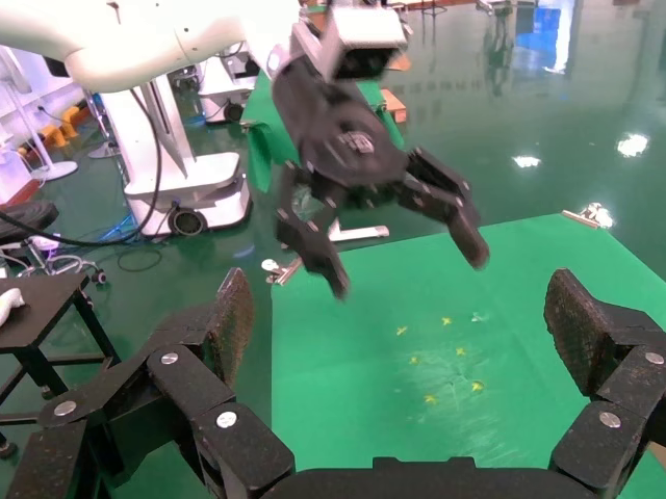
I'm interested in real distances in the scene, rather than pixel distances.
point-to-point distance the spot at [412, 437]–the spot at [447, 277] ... 308 mm
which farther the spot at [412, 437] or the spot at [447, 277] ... the spot at [447, 277]
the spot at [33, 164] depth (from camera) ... 3353 mm
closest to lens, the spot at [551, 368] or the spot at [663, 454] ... the spot at [663, 454]
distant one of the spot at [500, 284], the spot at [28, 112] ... the spot at [28, 112]
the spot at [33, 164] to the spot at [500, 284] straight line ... 3610 mm
